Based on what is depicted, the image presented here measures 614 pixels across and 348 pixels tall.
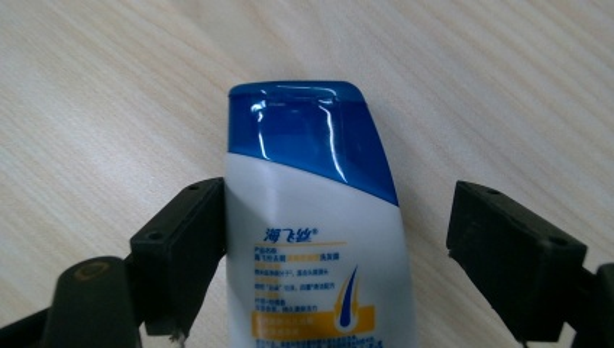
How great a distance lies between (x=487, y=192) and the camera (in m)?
0.084

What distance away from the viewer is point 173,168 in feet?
0.400

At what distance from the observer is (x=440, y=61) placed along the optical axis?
0.119m

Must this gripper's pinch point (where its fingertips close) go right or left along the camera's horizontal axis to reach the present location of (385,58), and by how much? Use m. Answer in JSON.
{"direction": "right", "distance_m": 0.021}

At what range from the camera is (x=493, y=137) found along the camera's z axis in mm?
119

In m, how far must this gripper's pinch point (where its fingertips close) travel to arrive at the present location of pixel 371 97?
0.040

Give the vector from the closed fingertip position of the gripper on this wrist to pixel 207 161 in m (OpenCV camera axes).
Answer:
(-0.047, -0.011, 0.009)

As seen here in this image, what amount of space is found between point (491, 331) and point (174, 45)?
0.165 m

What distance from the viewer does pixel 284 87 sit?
0.090m

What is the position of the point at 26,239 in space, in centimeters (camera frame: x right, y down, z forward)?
(-11.0, 2.6, 12.3)

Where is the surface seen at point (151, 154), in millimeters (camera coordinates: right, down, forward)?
(-60, -7, 122)

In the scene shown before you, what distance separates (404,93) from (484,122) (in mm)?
32

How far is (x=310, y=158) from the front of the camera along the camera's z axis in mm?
87

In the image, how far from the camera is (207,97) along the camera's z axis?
0.398 ft

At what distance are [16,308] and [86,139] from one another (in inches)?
2.82

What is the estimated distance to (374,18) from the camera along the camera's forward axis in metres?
0.120

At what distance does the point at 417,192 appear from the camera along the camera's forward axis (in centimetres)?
12.0

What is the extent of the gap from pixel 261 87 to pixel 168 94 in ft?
0.167

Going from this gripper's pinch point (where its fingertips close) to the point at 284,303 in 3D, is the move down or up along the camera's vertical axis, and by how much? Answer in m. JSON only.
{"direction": "down", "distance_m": 0.029}

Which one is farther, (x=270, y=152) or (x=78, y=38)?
(x=78, y=38)

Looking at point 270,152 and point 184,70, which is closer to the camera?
point 270,152

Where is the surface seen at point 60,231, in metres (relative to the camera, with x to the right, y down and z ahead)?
(-0.097, 0.023, 0.123)

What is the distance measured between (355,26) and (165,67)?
75mm
